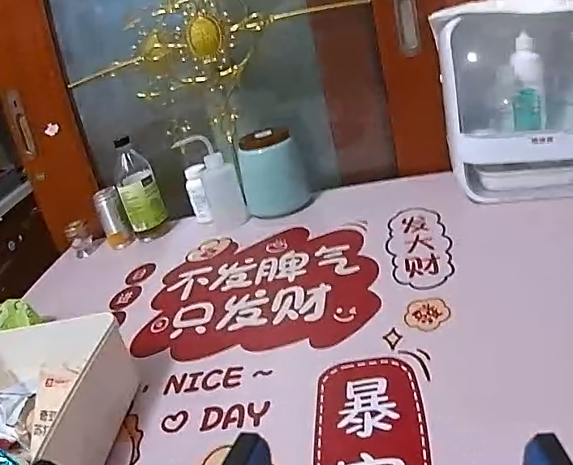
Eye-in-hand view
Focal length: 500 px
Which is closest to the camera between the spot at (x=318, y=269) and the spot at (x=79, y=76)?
spot at (x=318, y=269)
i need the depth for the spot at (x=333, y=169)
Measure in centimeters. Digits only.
94.2
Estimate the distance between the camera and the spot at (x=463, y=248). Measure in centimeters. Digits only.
60.7
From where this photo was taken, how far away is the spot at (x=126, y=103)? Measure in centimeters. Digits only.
92.6
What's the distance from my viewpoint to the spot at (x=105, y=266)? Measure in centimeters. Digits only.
87.3
